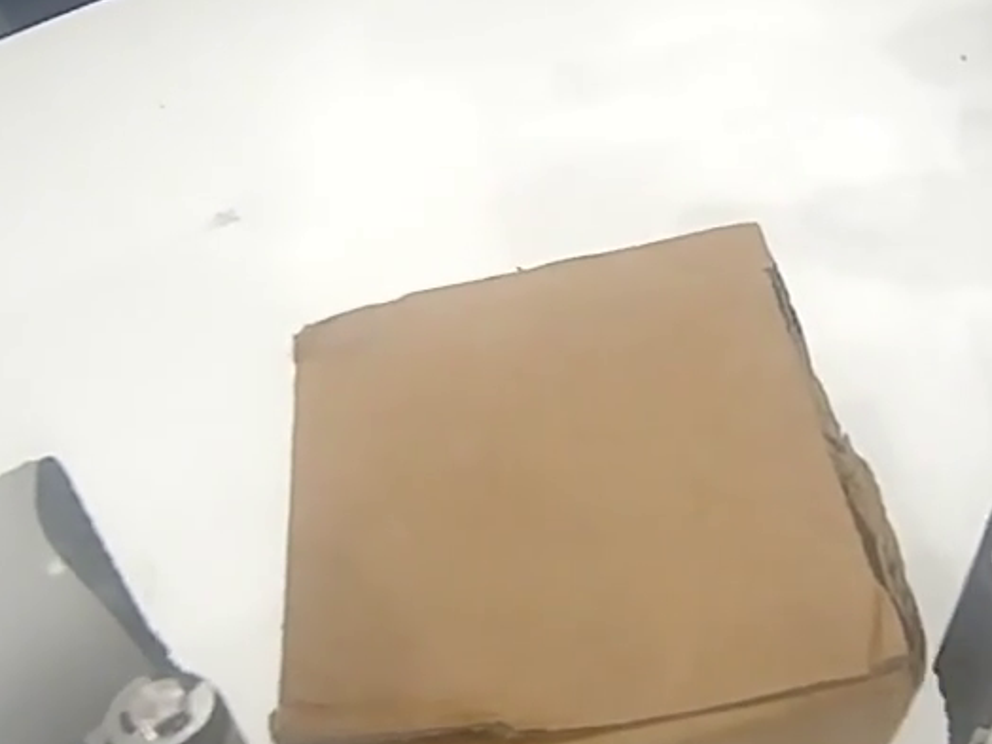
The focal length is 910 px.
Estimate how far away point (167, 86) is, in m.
0.345
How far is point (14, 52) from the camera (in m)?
0.369
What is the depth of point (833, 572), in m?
0.116
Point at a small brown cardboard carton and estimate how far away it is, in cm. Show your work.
Location: (606, 635)
Edge pixels: (283, 657), (877, 496)
Size in pixels = sqrt((877 - 283)^2 + (657 - 496)^2) = 615 px
Real size ≈ 8.4 cm
Distance from the camera = focal length * real size / size in pixels = 910 * 8.4 / 615 = 12.4 cm
